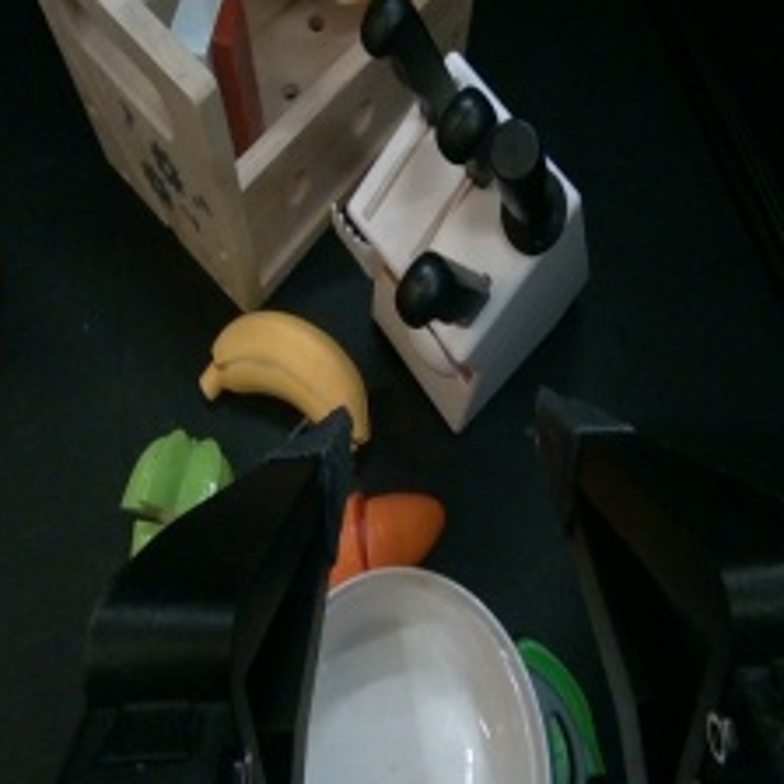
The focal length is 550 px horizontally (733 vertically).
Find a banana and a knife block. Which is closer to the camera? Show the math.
Banana: pixel (285, 365), depth: about 27.5 cm
Knife block: pixel (477, 246), depth: about 20.9 cm
Comparison: 20.9 < 27.5
Closer to the camera: knife block
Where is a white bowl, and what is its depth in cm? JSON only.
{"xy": [407, 701], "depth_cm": 24.4}
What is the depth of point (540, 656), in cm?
25.8
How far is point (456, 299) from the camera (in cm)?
17.7
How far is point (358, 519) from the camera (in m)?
0.254
